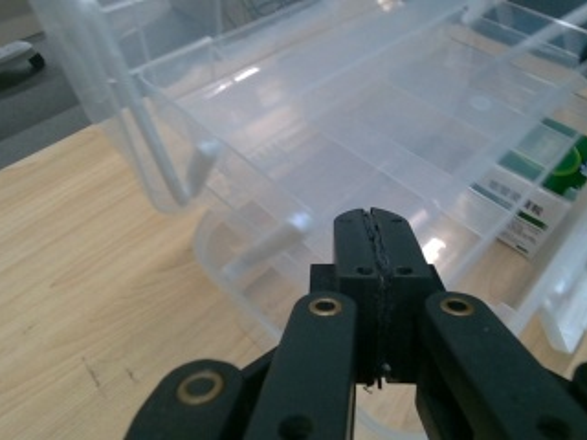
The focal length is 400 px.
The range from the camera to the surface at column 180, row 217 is 39.5 centimeters.
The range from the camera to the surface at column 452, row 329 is 6.4 centimeters.
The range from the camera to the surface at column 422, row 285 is 7.9 centimeters.
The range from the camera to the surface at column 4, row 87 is 159.8 centimeters.
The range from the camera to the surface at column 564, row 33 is 24.2 centimeters.
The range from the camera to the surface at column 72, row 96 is 153.2 centimeters.
